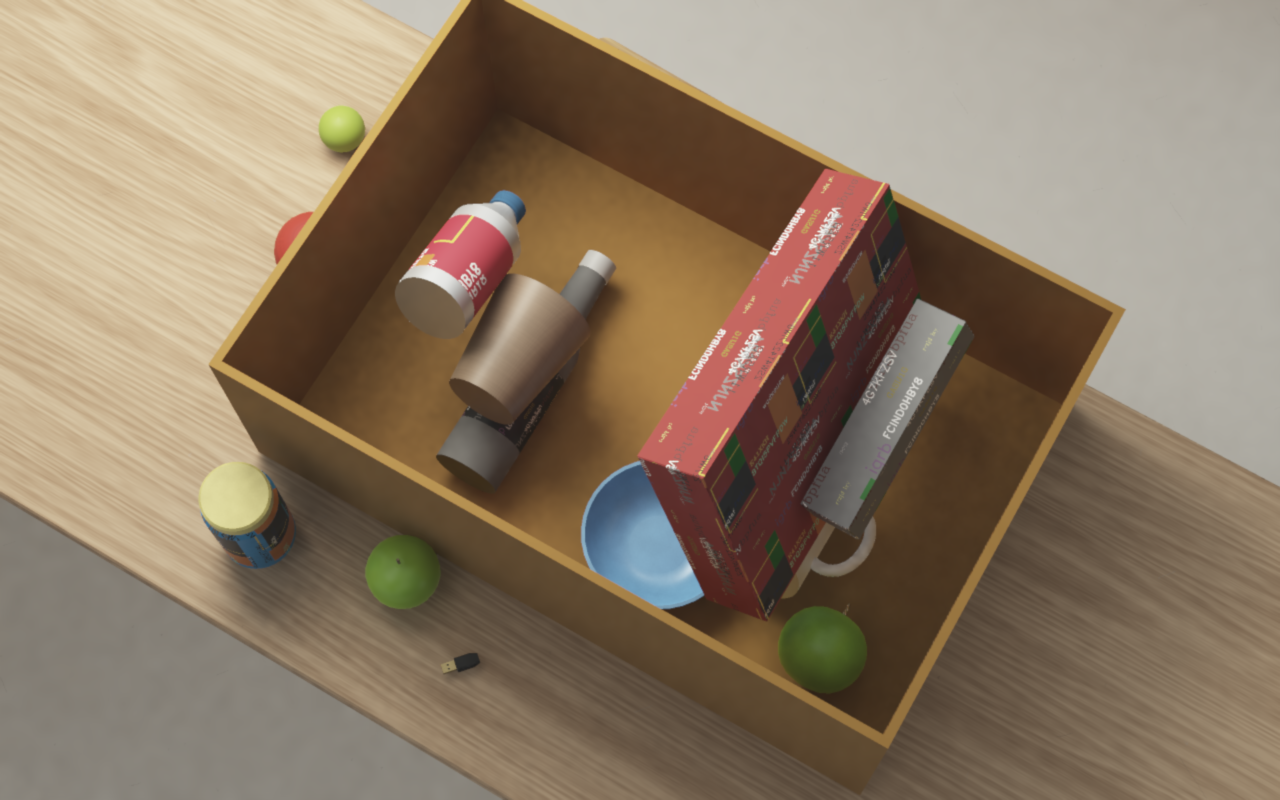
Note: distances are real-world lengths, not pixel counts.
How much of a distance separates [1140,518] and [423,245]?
0.68 meters

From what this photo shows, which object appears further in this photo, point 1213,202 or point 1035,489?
point 1213,202

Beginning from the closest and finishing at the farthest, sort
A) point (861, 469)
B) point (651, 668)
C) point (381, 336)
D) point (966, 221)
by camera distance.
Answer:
point (861, 469), point (651, 668), point (381, 336), point (966, 221)

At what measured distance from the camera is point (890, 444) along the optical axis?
5.296 feet

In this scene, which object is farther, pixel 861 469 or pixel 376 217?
pixel 376 217

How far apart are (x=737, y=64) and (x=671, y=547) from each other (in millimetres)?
1145

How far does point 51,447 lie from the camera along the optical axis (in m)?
1.83

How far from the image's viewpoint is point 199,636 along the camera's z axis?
8.258 feet

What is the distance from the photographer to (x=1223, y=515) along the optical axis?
5.917ft

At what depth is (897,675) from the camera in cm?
175.5

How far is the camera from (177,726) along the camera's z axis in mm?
2480

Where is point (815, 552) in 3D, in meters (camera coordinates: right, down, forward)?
(0.145, 0.126, 1.720)

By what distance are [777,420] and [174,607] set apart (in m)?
1.20

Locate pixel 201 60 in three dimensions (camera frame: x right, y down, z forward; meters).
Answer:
(-0.414, -0.321, 1.960)

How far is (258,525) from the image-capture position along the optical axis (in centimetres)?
169.6

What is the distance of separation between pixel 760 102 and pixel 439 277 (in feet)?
3.85

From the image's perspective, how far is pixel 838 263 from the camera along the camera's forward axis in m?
1.58

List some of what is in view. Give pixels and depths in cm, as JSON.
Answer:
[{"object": "bottle", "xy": [462, 266], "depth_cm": 167.7}, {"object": "box", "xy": [888, 418], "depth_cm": 162.1}]
